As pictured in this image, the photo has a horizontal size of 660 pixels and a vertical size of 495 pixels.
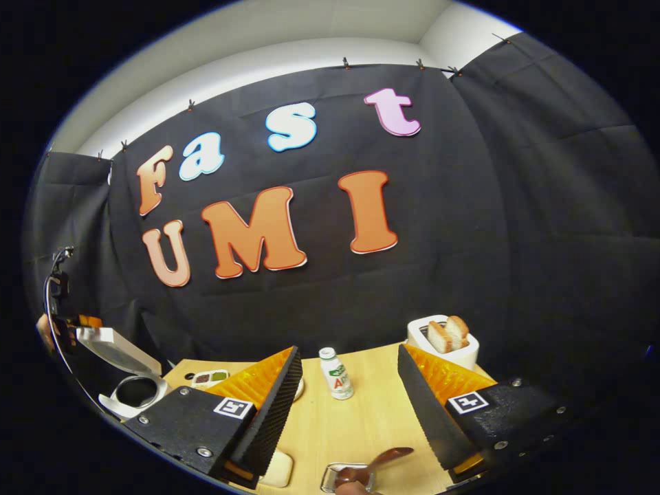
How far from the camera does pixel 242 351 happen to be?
80.8 centimetres

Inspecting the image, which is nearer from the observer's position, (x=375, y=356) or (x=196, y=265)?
(x=375, y=356)

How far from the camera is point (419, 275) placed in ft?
2.441

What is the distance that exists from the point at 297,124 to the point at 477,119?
0.799 metres

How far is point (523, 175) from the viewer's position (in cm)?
54.9

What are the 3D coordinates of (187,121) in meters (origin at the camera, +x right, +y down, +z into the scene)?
(-0.635, -0.626, 0.657)

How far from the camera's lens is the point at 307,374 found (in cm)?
61.5

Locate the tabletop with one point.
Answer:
(356, 426)

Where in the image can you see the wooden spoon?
[397, 453]

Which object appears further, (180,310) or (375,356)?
(180,310)

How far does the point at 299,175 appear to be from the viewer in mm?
705

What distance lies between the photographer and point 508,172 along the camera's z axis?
62.1 cm

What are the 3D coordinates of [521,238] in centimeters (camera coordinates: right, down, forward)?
(73.4, -4.5, 61.4)

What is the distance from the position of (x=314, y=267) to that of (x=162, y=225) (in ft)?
2.184

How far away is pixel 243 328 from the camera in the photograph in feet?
2.590

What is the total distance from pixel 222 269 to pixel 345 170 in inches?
23.34

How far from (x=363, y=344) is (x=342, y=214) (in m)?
0.565

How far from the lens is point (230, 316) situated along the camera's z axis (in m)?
0.782
